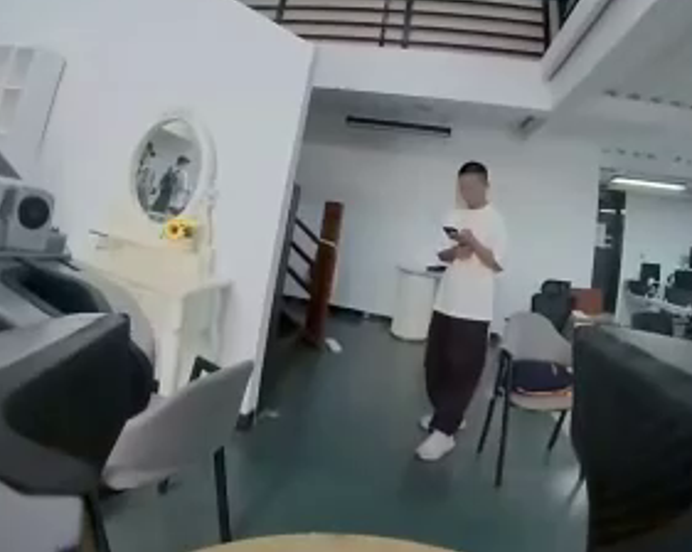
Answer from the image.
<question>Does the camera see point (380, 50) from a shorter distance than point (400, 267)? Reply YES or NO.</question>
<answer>YES.</answer>
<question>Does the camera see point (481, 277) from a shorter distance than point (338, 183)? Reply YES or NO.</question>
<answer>YES.</answer>
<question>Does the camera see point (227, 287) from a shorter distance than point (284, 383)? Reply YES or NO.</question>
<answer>YES.</answer>
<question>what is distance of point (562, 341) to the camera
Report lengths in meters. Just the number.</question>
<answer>2.00</answer>
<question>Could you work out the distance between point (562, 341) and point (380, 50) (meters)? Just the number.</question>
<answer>2.86</answer>
